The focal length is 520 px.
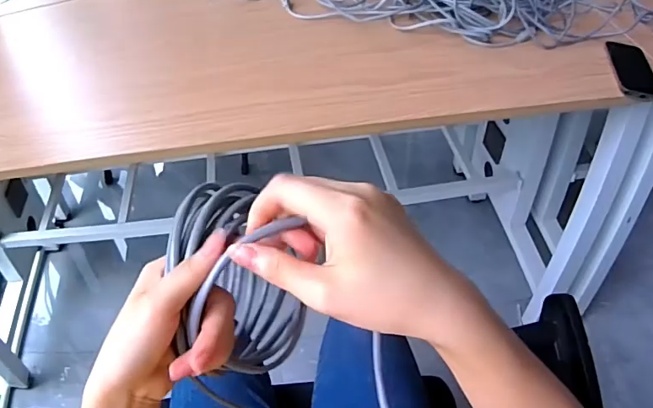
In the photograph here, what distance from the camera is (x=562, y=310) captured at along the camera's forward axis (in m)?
0.581

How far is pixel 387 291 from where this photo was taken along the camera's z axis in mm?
246

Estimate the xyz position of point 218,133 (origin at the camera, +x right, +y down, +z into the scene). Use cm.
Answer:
(-13.3, -8.8, 63.2)

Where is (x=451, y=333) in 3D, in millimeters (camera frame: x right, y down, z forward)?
(64, 65, 252)

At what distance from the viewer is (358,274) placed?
24.5cm

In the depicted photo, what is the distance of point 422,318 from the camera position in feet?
0.819

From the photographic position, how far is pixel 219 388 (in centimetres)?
61.6

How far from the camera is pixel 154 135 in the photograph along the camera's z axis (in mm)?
626

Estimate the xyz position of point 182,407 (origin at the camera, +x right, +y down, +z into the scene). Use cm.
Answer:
(-17.1, 25.8, 60.0)

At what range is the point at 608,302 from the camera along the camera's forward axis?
1289mm

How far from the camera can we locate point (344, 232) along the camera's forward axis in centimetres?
24.7

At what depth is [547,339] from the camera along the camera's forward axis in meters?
0.592
